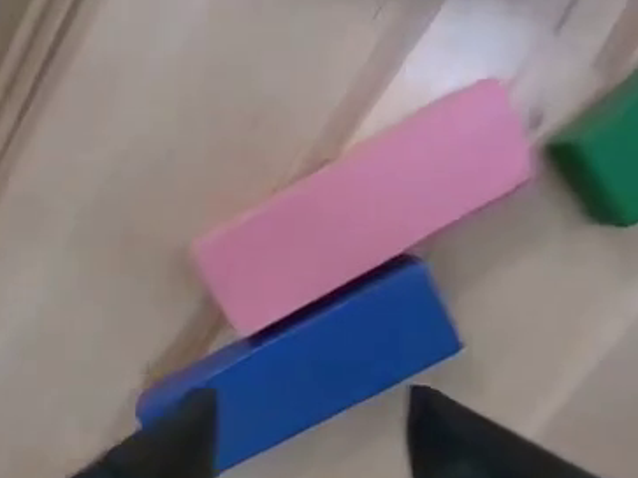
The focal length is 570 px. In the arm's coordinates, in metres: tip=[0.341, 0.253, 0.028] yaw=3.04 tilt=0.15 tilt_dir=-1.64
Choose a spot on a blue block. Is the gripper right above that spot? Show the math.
Blue block: pixel (304, 375)
Going straight down, the gripper lands at: (310, 382)
Error right in the picture: about -0.002 m
Error up in the picture: about 0.002 m
Picture right, in the arm's axes = (cos(yaw), sin(yaw)) = (cos(3.04), sin(3.04)) = (-0.995, 0.101)
Picture up, in the arm's axes = (-sin(yaw), cos(yaw)) = (-0.101, -0.995)
Move = error right * picture right + error up * picture up = -0.002 * (-0.995, 0.101) + 0.002 * (-0.101, -0.995) = (0.002, -0.002) m
Goal = tip + move = (0.341, 0.253) + (0.002, -0.002) = (0.343, 0.251) m
Length of the move = sqrt(0.002^2 + (-0.002)^2) = 0.003 m
Lined up (within 0.02 m)? 0.003 < 0.02, so yes
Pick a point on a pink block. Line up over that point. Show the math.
Pink block: pixel (368, 195)
Going straight down, the gripper lands at: (310, 382)
Error right in the picture: about 0.011 m
Error up in the picture: about 0.041 m
Picture right, in the arm's axes = (cos(yaw), sin(yaw)) = (cos(3.04), sin(3.04)) = (-0.995, 0.101)
Picture up, in the arm's axes = (-sin(yaw), cos(yaw)) = (-0.101, -0.995)
Move = error right * picture right + error up * picture up = 0.011 * (-0.995, 0.101) + 0.041 * (-0.101, -0.995) = (-0.015, -0.040) m
Goal = tip + move = (0.341, 0.253) + (-0.015, -0.040) = (0.326, 0.213) m
Length of the move = sqrt((-0.015)^2 + (-0.040)^2) = 0.043 m
Lined up to begin with (within 0.02 m)? 0.043 >= 0.02, so no
